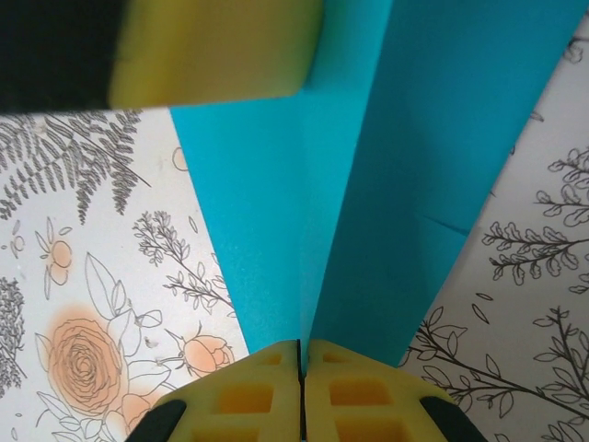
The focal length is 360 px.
### Judging from the image, how far is the point at column 69, row 217 from the point at column 498, row 203, in millimetres? Leave out the unit.
144

### The point at column 460, row 75 is how far from the camera, in millimetres? Leave out the unit.
82

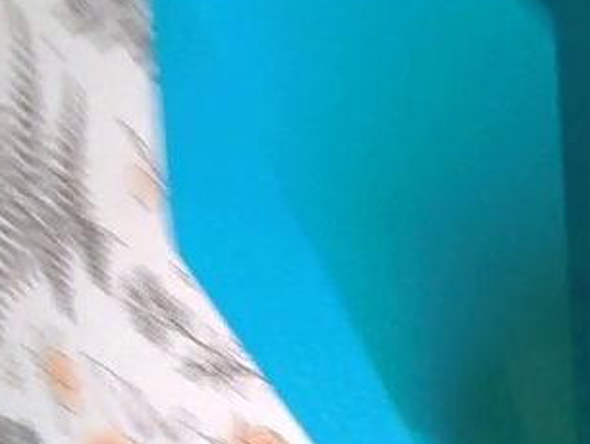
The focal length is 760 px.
### Judging from the image, how far is the point at column 230, row 219 from the point at column 444, row 425, in millimetres? Leave out the unit.
59

### The point at column 544, row 300 is how far from the camera, in millimetres? Leave out the unit.
109

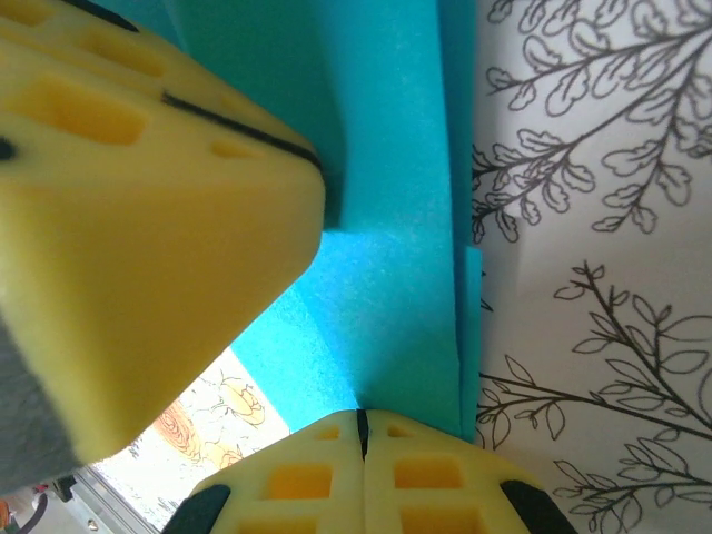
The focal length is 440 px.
### Judging from the image, how far is the point at column 312, row 450 from the point at column 629, row 473, in millimetres? Leave out the unit.
49

### The point at column 477, row 135 is how far from the camera, in millimetres? Leave out the unit.
58

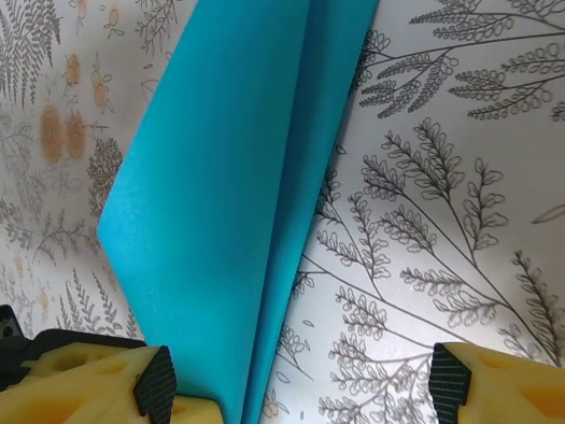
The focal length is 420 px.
### Judging from the image, how far is the point at column 433, row 229 from the point at column 119, row 117, in millimetres? Leave out the unit.
175

### The point at column 52, row 243 is how far from the camera, in millimetres? Leave out the unit.
308

